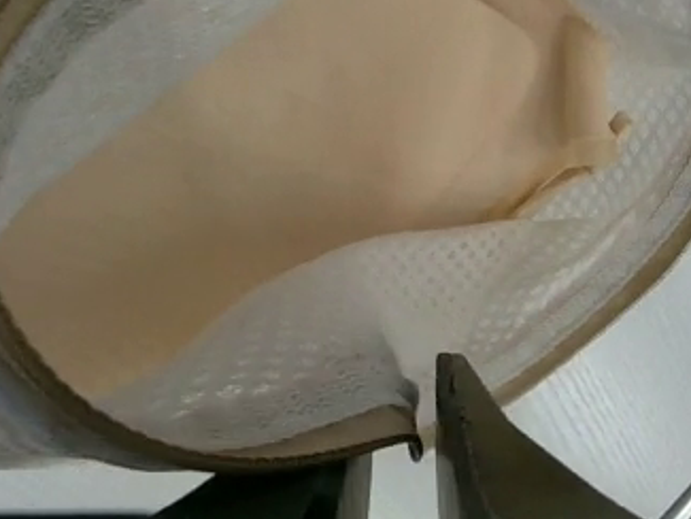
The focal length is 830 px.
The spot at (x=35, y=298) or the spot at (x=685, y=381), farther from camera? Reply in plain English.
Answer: Of the spot at (x=35, y=298) and the spot at (x=685, y=381), the more distant from the viewpoint is the spot at (x=685, y=381).
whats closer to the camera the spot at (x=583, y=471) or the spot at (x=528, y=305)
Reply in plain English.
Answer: Between the spot at (x=583, y=471) and the spot at (x=528, y=305), the lens is nearest to the spot at (x=528, y=305).
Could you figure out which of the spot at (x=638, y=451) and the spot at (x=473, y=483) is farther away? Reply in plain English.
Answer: Comparing the spot at (x=638, y=451) with the spot at (x=473, y=483), the object at greater depth is the spot at (x=638, y=451).
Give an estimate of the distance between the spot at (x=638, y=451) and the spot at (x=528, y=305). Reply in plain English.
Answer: The estimated distance from the spot at (x=528, y=305) to the spot at (x=638, y=451) is 19.7 cm.
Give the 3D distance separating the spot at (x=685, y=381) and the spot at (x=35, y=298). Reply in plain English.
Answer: The distance separating the spot at (x=685, y=381) and the spot at (x=35, y=298) is roughly 26.3 cm.
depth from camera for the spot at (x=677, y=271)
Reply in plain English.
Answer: Looking through the camera, the spot at (x=677, y=271) is about 32.1 cm away.
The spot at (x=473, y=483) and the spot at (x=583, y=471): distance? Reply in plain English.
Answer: A string stretched from the spot at (x=473, y=483) to the spot at (x=583, y=471) would measure 26.3 cm.
